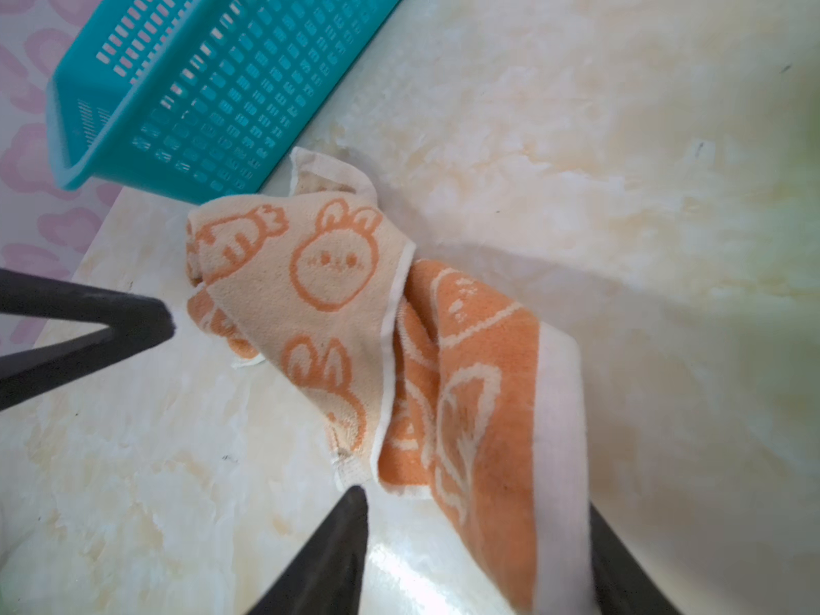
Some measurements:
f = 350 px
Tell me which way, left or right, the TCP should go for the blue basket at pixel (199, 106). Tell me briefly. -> Left!
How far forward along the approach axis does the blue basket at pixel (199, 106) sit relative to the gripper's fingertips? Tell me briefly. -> Something like 215mm.
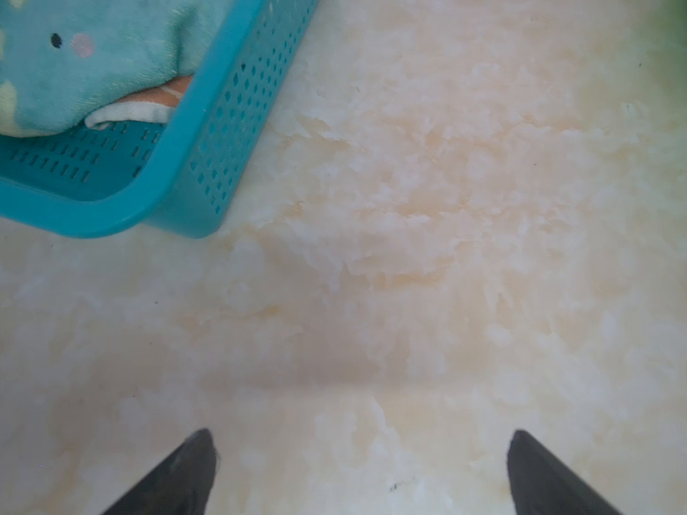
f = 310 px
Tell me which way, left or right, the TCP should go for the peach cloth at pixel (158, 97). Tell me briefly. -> Left!
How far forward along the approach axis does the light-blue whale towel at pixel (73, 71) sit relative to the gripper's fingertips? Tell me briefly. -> Something like 190mm.
